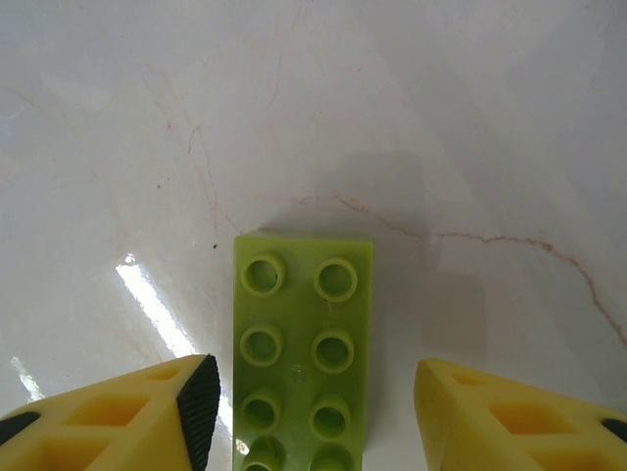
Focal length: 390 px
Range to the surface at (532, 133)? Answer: 9.4 centimetres
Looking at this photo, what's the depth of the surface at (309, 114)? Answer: 10.1 centimetres
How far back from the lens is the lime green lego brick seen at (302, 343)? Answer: 9.1 centimetres
